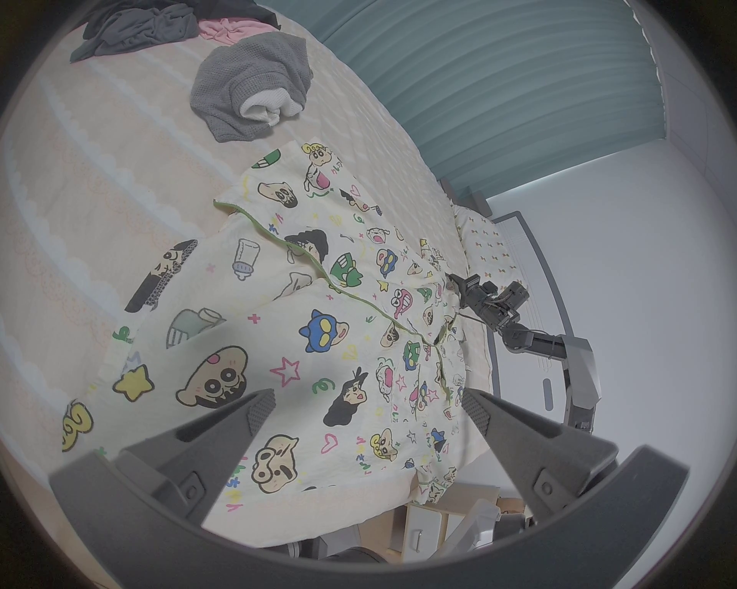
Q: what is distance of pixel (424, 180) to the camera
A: 84.3cm
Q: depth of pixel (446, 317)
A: 44.8cm
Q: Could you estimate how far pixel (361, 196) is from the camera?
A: 31.1cm
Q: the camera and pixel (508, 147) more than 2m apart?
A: No
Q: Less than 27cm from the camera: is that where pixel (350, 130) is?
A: No
